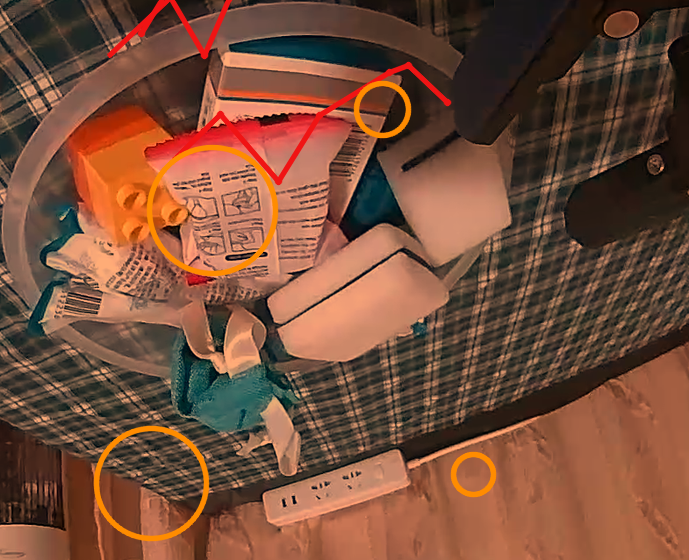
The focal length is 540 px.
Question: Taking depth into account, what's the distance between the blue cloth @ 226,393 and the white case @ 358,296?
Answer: Roughly 63 mm

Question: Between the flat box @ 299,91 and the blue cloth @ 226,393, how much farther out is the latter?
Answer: Roughly 31 mm

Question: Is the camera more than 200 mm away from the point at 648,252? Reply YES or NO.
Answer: YES

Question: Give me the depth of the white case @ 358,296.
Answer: Roughly 202 mm

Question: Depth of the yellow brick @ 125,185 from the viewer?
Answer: Roughly 165 mm

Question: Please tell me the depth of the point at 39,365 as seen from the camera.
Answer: Roughly 300 mm

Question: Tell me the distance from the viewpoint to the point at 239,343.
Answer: Roughly 205 mm

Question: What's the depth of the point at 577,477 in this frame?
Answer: Roughly 617 mm

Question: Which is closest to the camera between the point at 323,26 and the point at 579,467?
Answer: The point at 323,26

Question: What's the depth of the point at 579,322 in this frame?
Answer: Roughly 498 mm

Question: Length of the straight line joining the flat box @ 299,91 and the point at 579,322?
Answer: Roughly 421 mm

